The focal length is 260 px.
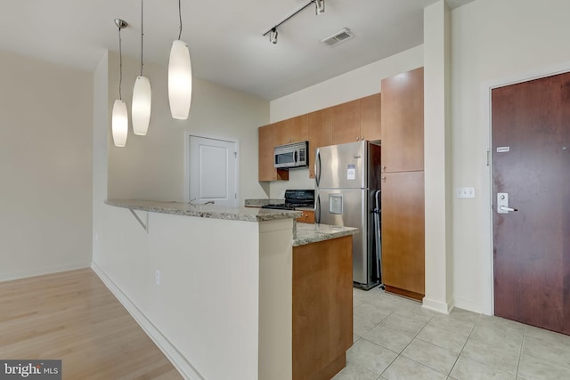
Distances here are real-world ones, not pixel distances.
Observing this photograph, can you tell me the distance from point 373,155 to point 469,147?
98 cm

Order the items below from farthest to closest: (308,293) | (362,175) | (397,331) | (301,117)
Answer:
(301,117), (362,175), (397,331), (308,293)

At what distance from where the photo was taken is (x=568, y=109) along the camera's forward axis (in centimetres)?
201

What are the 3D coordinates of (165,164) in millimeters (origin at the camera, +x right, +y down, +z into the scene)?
(-1685, -363, 3670)

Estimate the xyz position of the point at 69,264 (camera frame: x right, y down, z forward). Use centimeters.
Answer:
(-304, 106, 369)

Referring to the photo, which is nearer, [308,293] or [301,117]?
[308,293]

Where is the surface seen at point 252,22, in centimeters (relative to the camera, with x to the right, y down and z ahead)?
(-33, -172, 268)

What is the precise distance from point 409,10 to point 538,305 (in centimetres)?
283

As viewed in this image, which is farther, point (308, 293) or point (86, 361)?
point (86, 361)

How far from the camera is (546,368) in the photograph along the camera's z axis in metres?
1.63

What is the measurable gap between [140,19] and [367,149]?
9.06 feet

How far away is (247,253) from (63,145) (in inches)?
155

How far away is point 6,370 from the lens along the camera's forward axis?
1634 mm

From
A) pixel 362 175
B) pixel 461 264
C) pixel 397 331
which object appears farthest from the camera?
pixel 362 175

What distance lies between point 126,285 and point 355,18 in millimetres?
3521

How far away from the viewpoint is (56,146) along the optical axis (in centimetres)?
360

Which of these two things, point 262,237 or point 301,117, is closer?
point 262,237

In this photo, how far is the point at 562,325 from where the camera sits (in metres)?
2.01

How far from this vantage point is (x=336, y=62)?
139 inches

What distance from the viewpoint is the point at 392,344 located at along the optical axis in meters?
1.90

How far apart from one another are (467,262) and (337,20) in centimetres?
269

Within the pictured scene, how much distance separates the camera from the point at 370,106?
329cm

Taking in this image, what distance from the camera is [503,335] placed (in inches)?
78.8
